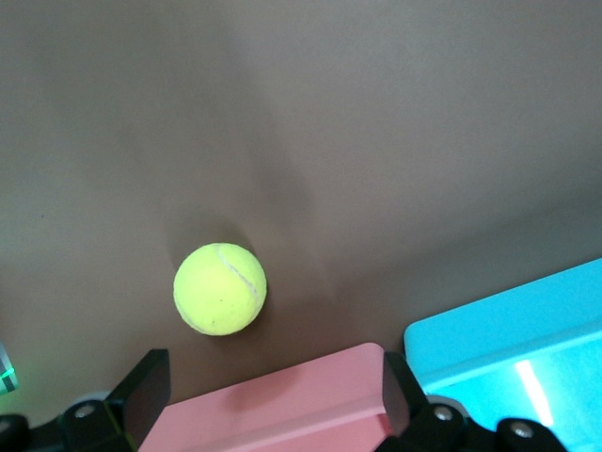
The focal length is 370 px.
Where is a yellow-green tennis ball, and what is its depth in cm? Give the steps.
Location: (220, 286)
Edge pixels: (174, 289), (266, 289)
Apparent size = 266 - 174 = 92 px
True size ≈ 6.5 cm
Depth = focal length * true size / apparent size = 370 * 6.5 / 92 = 26.1 cm
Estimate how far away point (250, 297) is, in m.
0.254
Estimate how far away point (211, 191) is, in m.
0.285
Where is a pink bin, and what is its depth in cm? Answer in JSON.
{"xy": [321, 404], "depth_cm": 21.3}
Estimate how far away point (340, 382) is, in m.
0.231
